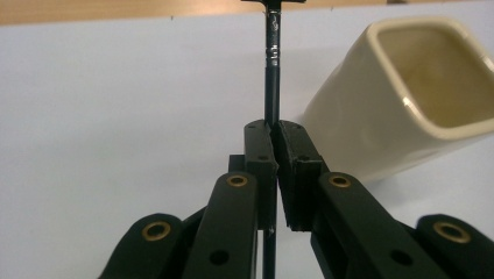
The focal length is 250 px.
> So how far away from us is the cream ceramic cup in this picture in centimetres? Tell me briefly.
16.9 centimetres from the camera.
